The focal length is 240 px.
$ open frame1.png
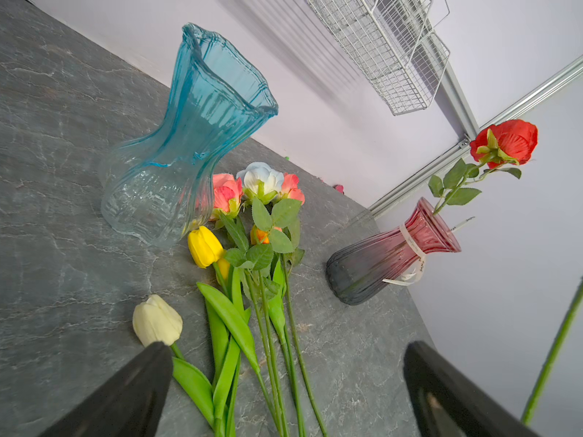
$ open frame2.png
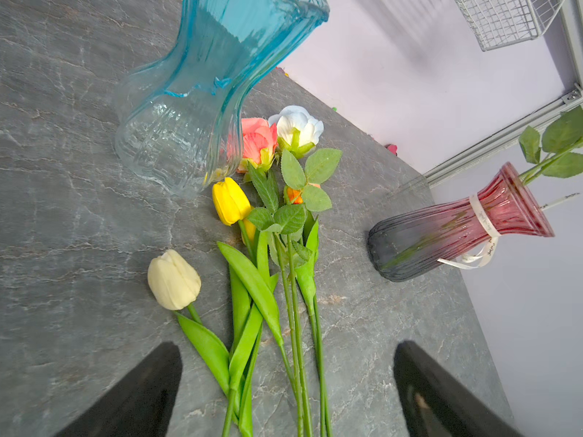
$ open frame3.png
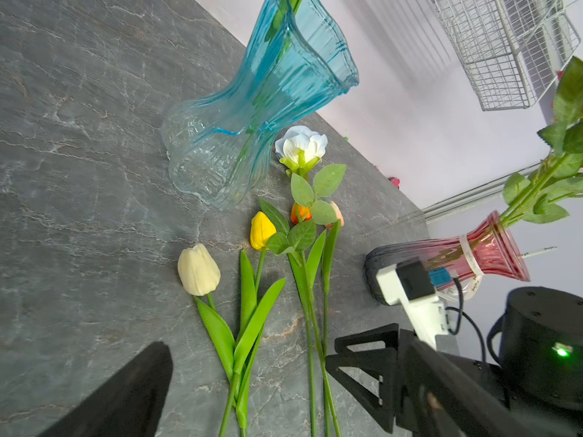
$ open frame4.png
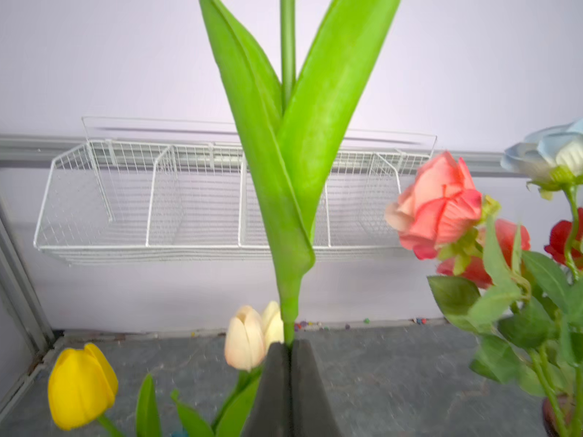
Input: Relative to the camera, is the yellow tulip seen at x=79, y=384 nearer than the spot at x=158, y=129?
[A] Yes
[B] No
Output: A
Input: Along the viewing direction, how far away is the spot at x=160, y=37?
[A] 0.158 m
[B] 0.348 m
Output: B
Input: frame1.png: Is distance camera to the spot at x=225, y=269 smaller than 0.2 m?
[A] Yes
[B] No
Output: B
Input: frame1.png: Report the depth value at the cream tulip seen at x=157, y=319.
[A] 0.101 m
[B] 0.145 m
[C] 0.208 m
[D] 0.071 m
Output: C
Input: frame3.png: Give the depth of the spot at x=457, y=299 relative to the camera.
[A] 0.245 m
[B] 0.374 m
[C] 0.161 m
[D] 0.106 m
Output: B
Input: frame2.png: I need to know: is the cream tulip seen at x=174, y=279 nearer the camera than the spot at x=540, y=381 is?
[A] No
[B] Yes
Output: B
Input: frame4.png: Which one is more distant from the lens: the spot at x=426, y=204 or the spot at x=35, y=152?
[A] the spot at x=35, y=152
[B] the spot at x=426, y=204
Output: A
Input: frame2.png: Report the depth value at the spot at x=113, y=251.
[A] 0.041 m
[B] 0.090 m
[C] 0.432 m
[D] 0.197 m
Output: D
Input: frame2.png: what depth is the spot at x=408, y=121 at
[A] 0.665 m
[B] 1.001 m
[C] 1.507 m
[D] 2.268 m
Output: A
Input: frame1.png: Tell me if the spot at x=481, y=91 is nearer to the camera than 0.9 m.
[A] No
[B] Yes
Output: B
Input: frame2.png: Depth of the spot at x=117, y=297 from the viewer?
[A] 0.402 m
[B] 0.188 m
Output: B
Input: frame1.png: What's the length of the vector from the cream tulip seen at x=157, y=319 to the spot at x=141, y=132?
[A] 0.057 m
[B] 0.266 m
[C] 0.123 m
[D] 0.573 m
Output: B
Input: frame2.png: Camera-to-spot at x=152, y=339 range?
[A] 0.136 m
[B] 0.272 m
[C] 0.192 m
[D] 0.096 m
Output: C
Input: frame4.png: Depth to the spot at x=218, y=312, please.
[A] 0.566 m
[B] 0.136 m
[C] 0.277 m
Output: A
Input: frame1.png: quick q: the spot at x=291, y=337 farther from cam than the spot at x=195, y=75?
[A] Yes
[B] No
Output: A
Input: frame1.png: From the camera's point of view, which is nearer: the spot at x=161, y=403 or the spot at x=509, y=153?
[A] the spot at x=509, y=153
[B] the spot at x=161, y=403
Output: B
